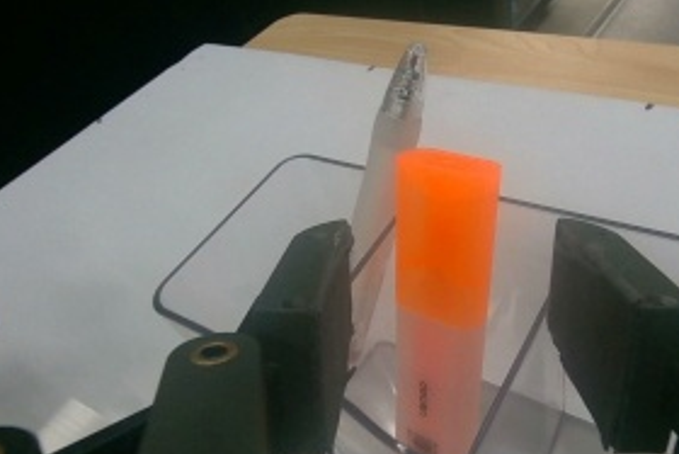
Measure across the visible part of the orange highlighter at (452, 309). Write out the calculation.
True span ≈ 2.3 cm
Edges: (397, 305), (487, 313)
Apparent span = √((487 - 397)² + (313 - 305)²) = 90 px
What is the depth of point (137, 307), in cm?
27.9
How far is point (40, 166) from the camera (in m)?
0.399
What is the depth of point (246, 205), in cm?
14.8
